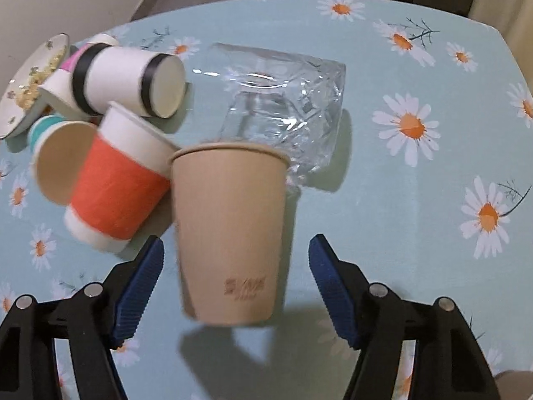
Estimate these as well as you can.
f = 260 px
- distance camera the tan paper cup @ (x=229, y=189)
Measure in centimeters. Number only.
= 11.7
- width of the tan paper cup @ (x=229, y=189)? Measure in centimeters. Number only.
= 5.3
